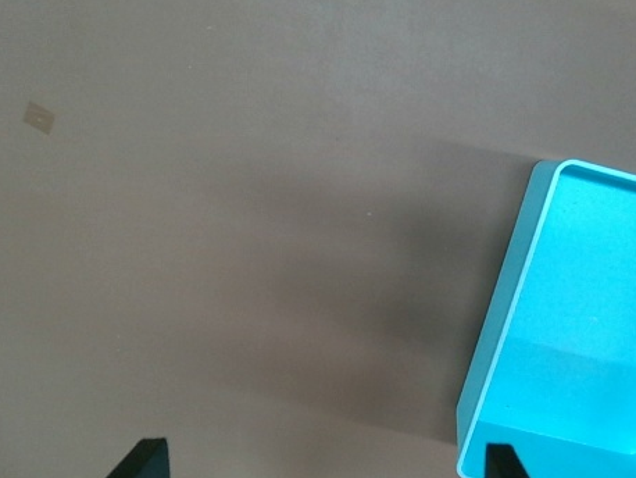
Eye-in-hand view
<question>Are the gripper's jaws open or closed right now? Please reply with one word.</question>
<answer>Open</answer>
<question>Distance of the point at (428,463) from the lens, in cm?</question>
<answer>around 61.8 centimetres</answer>
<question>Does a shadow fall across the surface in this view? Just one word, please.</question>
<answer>Yes</answer>
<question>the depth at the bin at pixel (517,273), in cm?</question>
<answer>around 46.5 centimetres</answer>
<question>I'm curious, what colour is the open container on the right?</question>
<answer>The container is bright blue.</answer>
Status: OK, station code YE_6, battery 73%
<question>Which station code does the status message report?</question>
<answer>Station code YE_6</answer>
